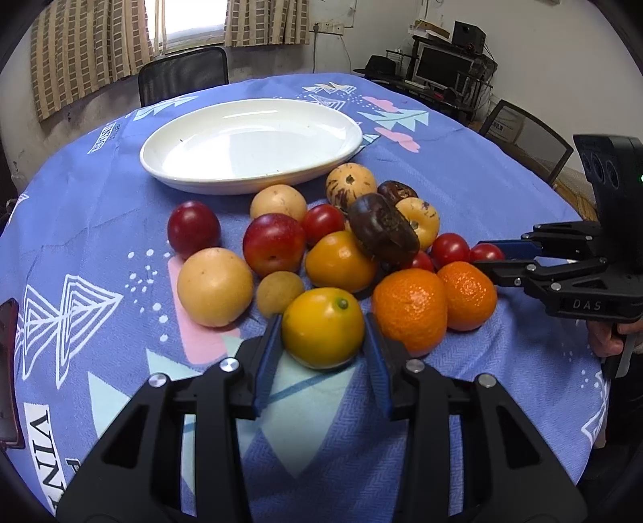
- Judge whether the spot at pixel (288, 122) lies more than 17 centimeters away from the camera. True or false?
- true
